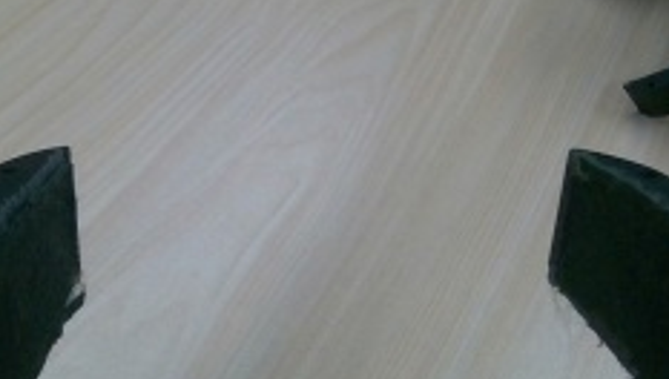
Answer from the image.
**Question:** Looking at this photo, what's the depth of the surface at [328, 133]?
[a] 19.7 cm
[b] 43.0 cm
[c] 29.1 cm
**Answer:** [c]

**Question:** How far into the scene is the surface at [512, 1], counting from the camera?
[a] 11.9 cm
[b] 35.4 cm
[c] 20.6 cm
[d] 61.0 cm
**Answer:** [b]

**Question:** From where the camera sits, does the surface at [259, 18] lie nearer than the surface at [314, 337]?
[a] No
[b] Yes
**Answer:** [a]

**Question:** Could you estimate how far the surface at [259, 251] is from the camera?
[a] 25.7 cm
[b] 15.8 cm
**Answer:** [a]

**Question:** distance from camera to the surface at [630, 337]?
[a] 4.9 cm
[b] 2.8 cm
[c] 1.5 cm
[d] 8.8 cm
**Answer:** [d]

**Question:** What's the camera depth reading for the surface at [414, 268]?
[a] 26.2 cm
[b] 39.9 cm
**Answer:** [a]

